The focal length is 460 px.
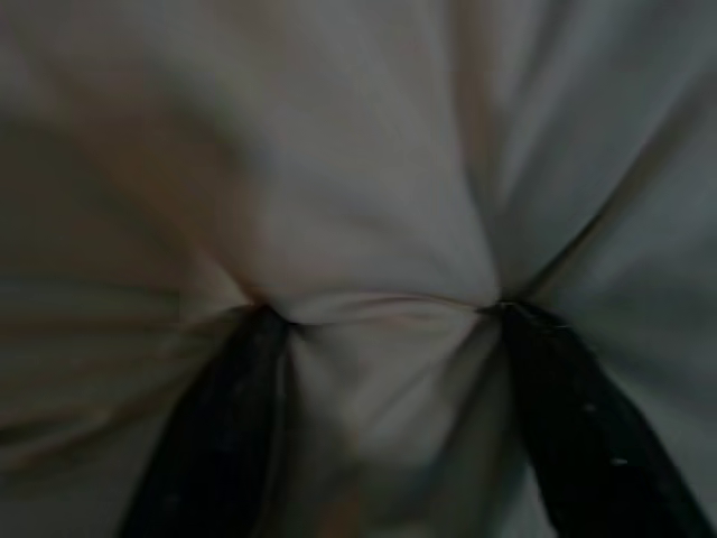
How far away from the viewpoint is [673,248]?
0.09 m

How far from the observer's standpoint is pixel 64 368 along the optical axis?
9.0 cm

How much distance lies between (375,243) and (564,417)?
45 mm

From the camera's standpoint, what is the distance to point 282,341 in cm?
9.5

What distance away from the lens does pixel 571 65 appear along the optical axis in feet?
0.26

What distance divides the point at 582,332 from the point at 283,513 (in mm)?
69

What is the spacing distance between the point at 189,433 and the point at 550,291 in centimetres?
7.3

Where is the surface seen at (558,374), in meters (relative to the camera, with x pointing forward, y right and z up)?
(0.079, 0.034, -0.019)

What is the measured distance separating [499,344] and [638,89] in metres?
0.06

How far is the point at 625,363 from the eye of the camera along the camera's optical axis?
91 mm

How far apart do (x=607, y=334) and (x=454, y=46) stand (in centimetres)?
6.3

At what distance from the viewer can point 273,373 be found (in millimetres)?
90

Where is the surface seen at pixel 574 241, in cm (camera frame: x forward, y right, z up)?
(9.1, 4.3, 0.5)

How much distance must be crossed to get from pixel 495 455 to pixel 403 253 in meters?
0.05

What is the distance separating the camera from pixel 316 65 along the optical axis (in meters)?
0.07

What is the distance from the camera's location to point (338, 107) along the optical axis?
73mm

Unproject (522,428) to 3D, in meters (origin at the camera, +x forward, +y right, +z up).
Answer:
(0.092, 0.032, -0.033)

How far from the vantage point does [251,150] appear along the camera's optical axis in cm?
7.5
